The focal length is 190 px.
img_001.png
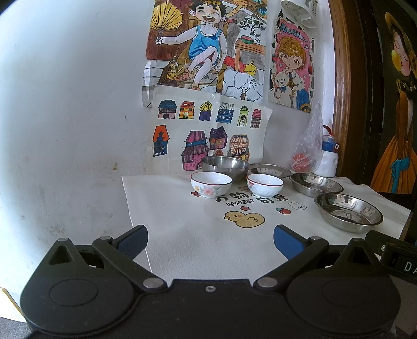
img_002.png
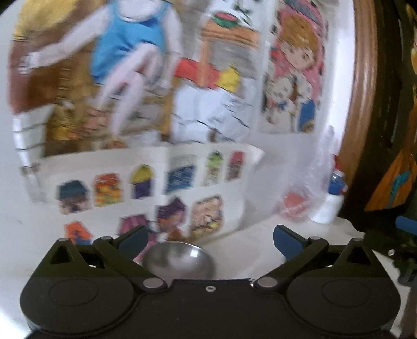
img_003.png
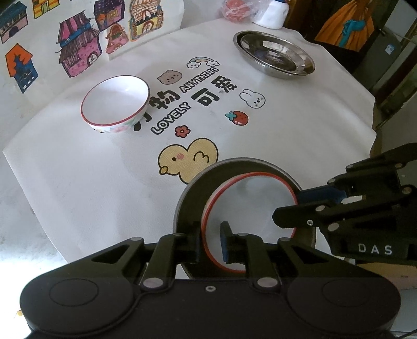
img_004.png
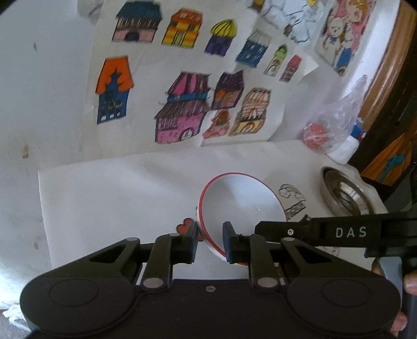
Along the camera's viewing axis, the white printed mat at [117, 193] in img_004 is 203 millimetres out.
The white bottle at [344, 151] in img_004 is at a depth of 475 millimetres.
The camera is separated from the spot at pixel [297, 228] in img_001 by 309 millimetres.
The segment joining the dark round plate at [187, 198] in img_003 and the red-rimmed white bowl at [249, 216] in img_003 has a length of 57 millimetres.
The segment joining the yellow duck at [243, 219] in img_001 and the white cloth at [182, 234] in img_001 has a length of 115 millimetres.
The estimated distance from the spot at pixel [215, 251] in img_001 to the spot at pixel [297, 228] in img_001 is 161 millimetres.
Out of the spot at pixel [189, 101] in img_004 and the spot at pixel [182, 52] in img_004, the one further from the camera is the spot at pixel [189, 101] in img_004.
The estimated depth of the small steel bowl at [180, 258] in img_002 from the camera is 329 millimetres.
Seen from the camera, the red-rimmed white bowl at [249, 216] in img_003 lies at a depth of 164 millimetres.
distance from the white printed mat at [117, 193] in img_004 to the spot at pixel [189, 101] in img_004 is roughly 149 millimetres
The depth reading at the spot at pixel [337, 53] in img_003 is 793 millimetres.
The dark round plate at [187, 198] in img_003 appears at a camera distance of 145 millimetres.
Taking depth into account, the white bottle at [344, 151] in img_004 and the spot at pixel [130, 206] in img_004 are 569 millimetres apart.
